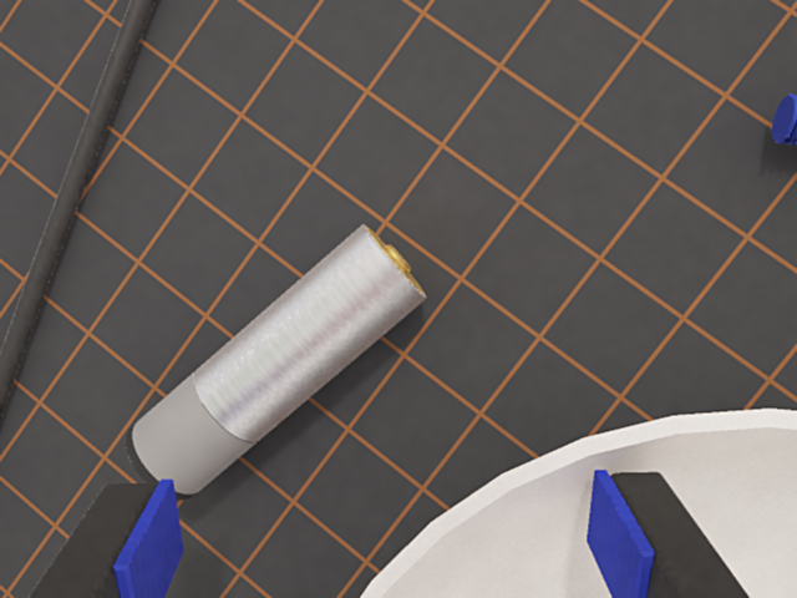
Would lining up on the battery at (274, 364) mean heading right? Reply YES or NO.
NO
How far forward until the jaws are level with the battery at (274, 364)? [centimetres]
about 2 cm
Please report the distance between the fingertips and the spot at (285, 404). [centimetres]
about 3 cm
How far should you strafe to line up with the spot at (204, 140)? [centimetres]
left: 4 cm
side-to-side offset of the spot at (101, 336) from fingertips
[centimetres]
left: 7 cm
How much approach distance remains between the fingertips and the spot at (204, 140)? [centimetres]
about 6 cm
